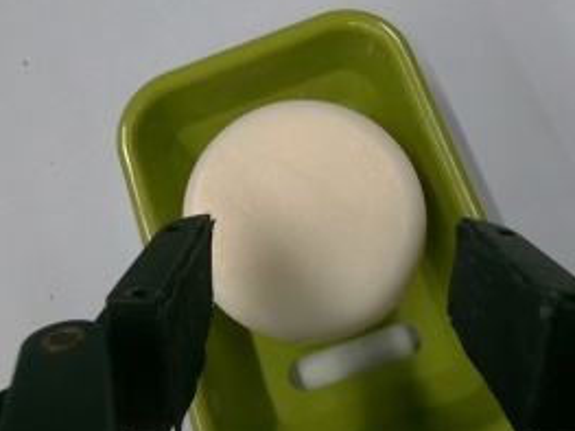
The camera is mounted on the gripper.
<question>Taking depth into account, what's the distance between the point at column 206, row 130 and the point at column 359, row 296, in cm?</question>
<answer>7.9</answer>
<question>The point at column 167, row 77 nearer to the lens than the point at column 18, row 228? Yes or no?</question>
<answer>yes</answer>
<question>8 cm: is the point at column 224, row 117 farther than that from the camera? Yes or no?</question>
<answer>yes</answer>
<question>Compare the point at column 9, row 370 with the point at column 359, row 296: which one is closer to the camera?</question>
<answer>point at column 359, row 296</answer>
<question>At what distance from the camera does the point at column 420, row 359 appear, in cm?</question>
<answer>14.2</answer>
